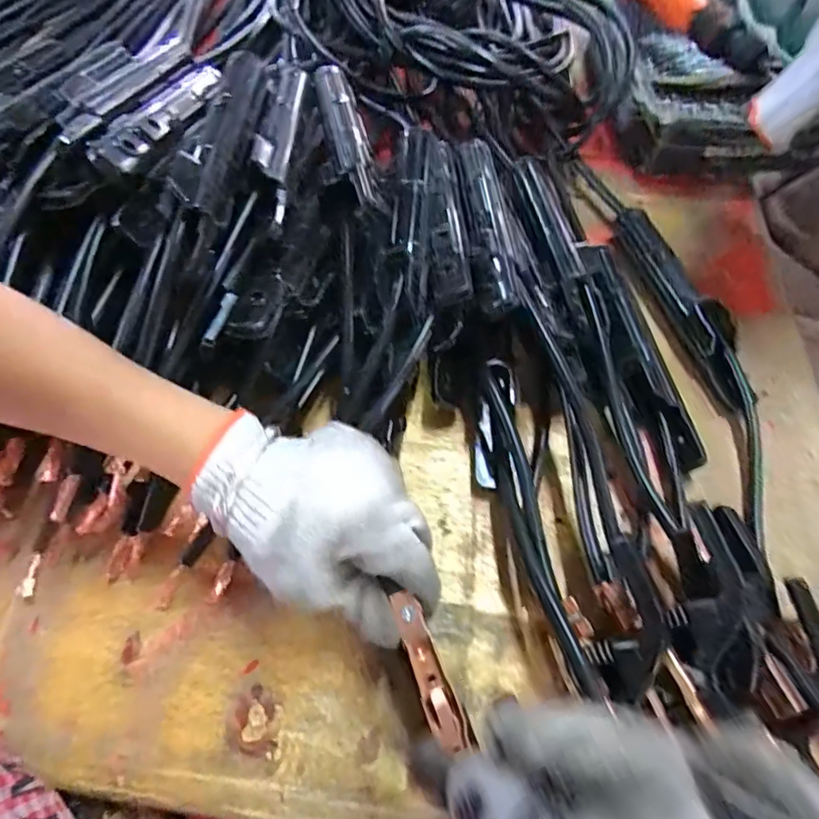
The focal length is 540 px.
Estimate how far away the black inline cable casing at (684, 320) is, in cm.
41.5
